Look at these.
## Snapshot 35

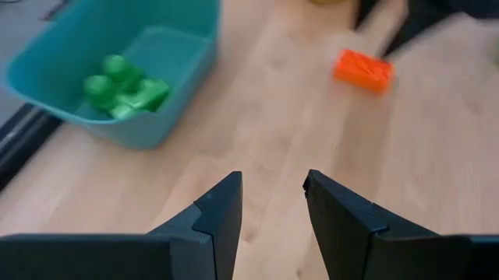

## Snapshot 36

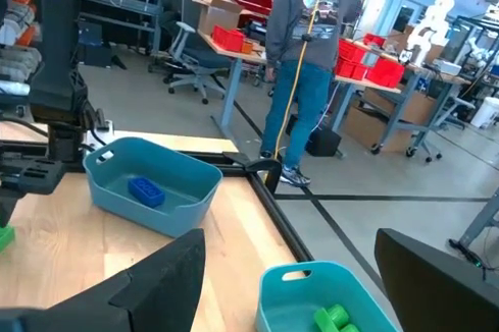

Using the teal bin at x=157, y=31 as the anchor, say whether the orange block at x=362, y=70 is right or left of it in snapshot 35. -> right
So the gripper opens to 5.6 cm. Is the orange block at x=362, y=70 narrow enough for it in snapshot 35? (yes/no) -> yes
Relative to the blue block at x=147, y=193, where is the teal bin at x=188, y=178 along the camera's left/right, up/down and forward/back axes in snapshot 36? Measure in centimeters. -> right 6.2 cm, up 2.5 cm and forward 3.8 cm
